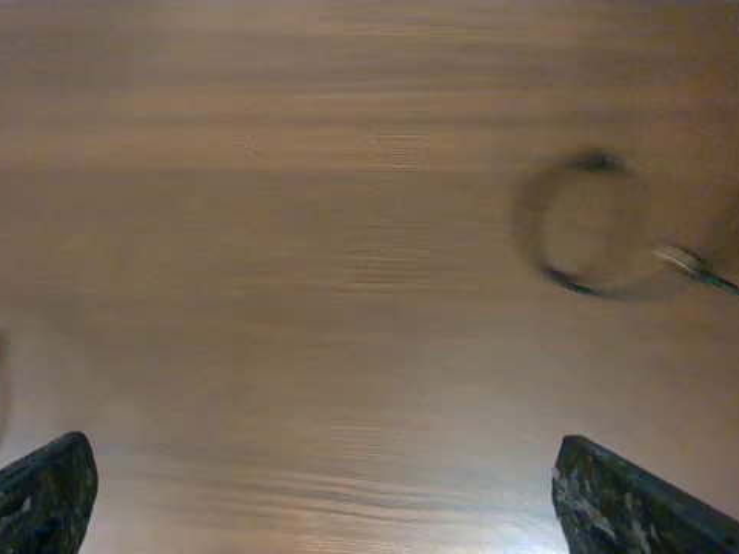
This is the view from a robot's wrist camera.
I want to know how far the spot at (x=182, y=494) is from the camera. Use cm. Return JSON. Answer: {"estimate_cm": 38.0}
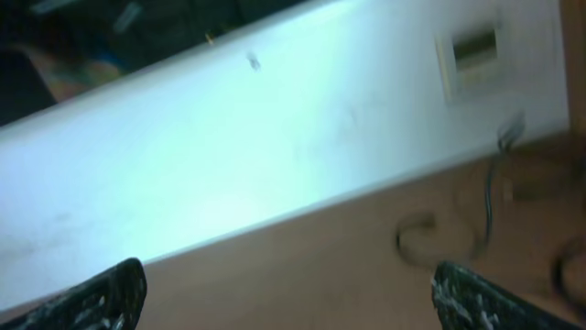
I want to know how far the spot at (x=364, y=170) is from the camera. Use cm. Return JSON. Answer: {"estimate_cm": 64.7}
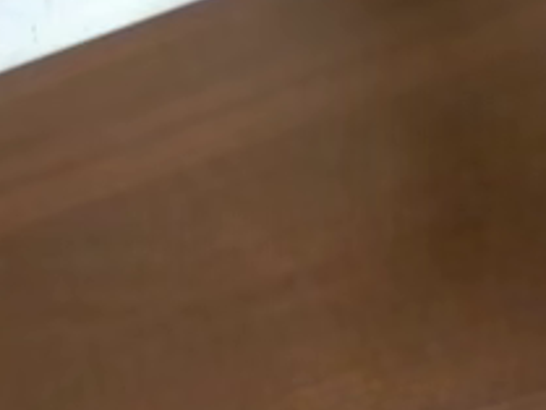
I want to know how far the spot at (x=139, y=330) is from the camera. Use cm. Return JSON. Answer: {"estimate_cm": 58.3}
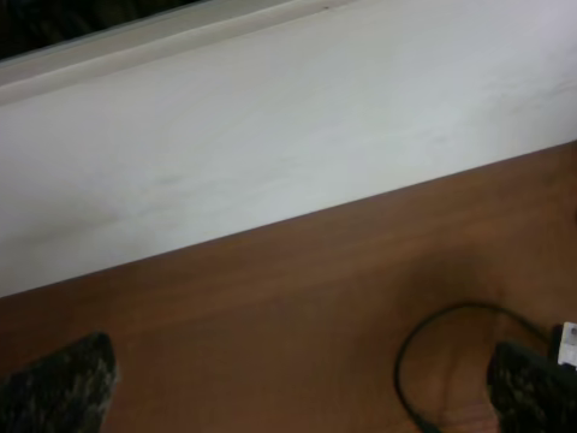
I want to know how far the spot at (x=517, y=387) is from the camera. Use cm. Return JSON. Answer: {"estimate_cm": 8.2}
